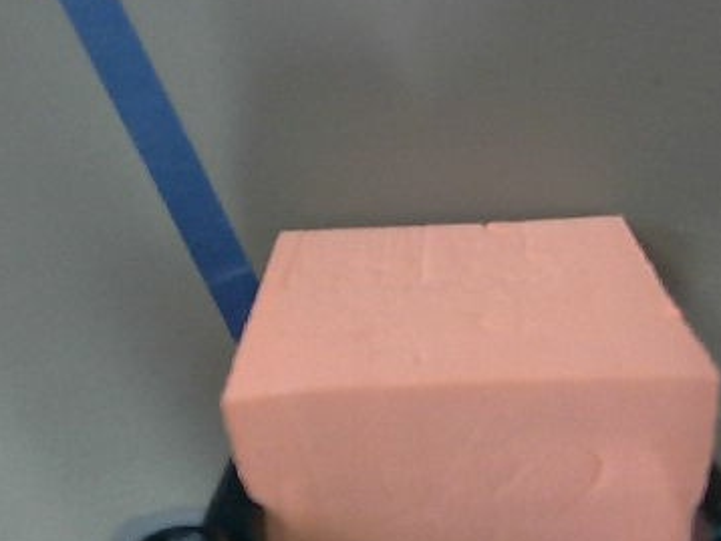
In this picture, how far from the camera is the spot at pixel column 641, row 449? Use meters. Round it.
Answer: 0.12
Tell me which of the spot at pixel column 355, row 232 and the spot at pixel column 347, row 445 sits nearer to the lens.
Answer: spot at pixel column 347, row 445
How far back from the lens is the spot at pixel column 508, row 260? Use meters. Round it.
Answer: 0.15
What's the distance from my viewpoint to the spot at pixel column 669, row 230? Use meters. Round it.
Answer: 0.17
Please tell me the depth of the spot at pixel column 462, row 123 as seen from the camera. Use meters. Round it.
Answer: 0.16
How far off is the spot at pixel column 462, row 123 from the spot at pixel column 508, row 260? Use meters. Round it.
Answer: 0.03
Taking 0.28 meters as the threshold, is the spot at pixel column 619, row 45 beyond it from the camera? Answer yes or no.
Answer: no
